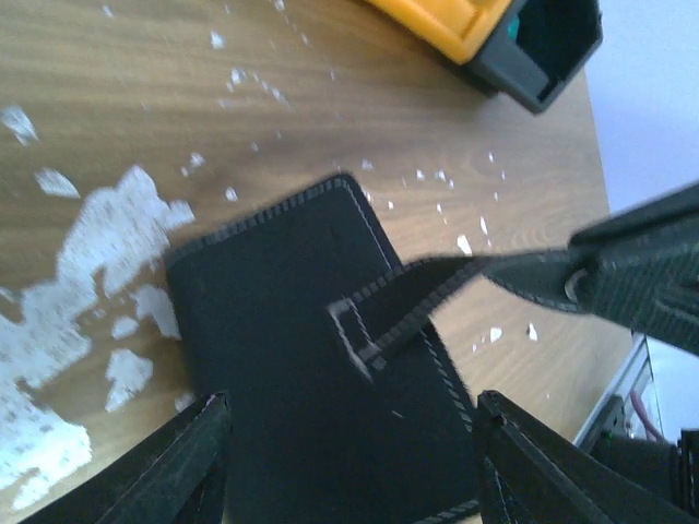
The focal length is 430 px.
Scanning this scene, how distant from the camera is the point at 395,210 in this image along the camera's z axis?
243 millimetres

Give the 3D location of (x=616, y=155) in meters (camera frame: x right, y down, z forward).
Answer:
(0.387, -0.160, 0.611)

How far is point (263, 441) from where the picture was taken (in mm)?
125

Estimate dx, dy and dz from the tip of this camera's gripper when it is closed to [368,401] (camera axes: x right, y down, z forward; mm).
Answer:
(5, 4, 26)

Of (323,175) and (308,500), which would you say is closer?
(308,500)

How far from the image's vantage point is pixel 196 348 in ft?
0.443

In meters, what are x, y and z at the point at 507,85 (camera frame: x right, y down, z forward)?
(0.113, -0.128, 0.301)

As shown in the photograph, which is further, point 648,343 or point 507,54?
point 648,343

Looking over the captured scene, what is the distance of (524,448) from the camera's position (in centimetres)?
6.6

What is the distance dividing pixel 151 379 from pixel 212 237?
0.051m

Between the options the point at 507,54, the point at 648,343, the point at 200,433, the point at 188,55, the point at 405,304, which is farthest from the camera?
the point at 648,343

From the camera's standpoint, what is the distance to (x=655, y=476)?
373 millimetres

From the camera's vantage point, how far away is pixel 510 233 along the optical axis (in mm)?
348

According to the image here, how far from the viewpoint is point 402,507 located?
113 millimetres

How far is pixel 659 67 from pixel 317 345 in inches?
26.43

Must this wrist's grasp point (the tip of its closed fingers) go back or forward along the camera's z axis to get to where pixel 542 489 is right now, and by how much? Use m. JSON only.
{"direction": "back", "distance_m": 0.037}

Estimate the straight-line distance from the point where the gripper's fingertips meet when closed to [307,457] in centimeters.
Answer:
3.5

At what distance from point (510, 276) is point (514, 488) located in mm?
50

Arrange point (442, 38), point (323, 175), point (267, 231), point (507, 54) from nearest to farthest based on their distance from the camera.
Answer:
point (267, 231) < point (323, 175) < point (442, 38) < point (507, 54)

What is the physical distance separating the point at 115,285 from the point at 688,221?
15.7 centimetres

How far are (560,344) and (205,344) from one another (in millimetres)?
369

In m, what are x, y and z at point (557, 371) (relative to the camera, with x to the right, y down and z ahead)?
(0.192, 0.096, 0.390)

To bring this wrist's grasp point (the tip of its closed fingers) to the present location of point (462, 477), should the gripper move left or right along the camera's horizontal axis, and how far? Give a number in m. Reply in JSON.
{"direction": "right", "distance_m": 0.030}

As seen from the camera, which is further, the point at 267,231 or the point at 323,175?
the point at 323,175

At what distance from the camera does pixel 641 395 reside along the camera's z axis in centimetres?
59.8

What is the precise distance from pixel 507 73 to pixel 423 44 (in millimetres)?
62

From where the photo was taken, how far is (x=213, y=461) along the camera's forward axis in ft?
0.263
